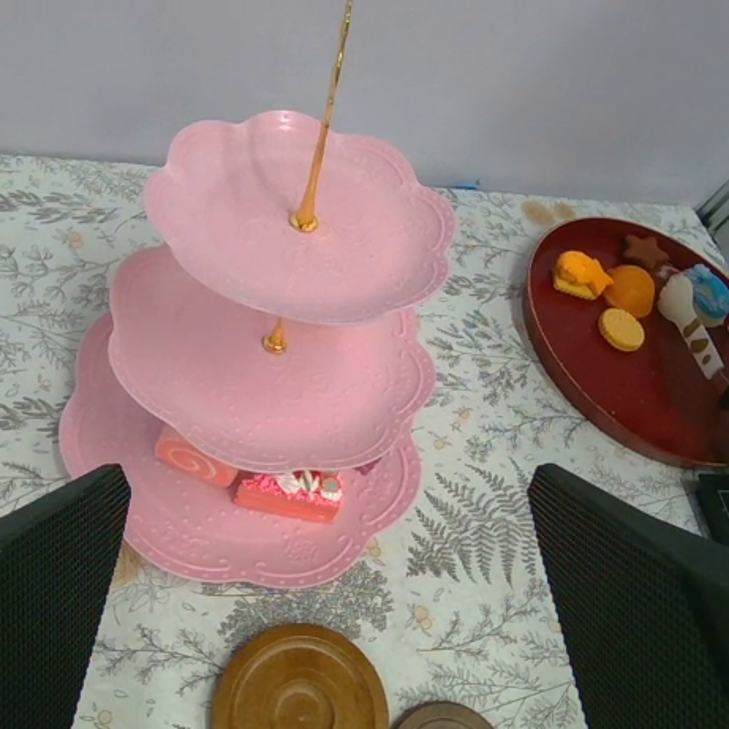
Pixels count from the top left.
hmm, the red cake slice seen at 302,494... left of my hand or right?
left
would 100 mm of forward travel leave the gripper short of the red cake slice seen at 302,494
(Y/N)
Y
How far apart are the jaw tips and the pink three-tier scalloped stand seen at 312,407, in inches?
10.1
